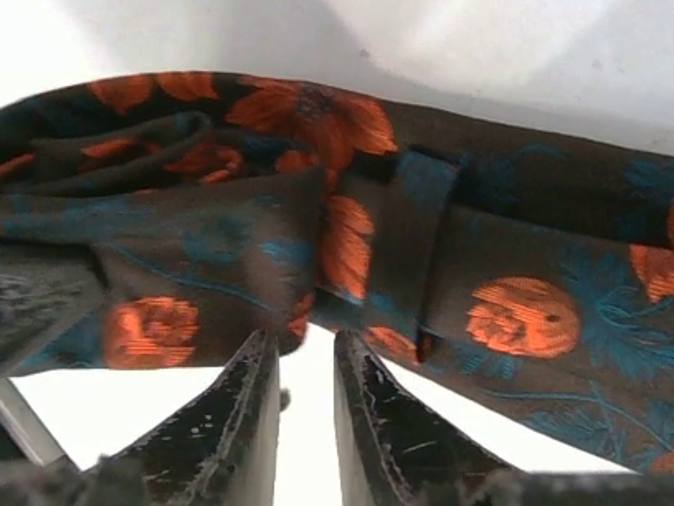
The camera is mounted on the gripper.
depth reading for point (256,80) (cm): 16
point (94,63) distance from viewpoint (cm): 20
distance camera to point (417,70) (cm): 15
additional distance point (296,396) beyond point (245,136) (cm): 5
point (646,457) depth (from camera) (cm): 15
